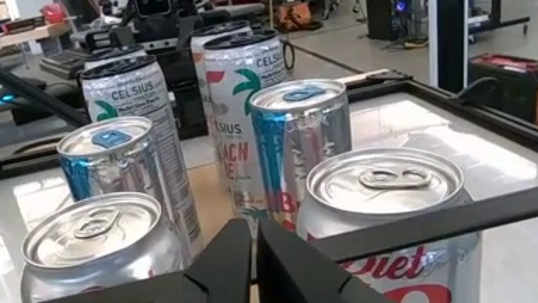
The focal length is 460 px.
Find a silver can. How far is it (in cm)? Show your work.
Location: (108, 243)
Edge pixels: (26, 259), (173, 225)
Apparent span = sqrt((173 - 26)**2 + (259 - 225)**2) = 151 px
Physical span ~ 5.6 cm
Depth = focal length * physical span / apparent span = 460 * 5.6 / 151 = 17.1 cm
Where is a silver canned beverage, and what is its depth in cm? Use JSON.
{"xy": [241, 55], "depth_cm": 30.6}
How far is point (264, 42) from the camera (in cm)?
31.0
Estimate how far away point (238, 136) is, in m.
0.328
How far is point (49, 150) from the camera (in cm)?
79.5
